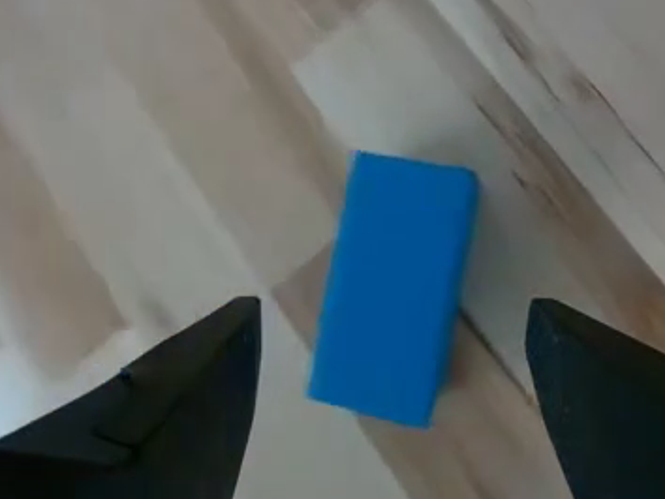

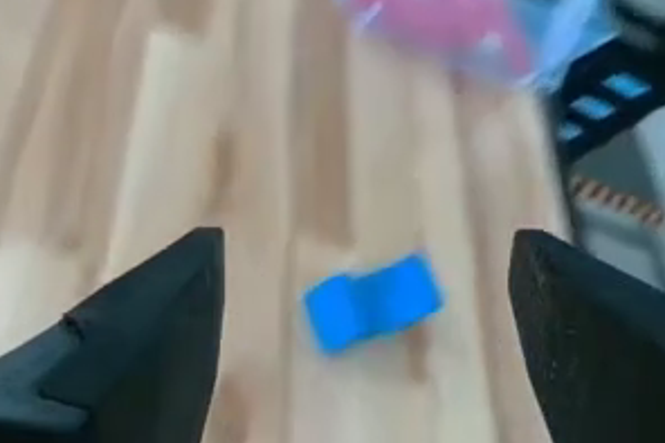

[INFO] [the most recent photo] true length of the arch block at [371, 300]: 0.07 m
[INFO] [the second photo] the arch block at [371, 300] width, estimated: 0.03 m
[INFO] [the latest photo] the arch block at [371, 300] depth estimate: 0.36 m
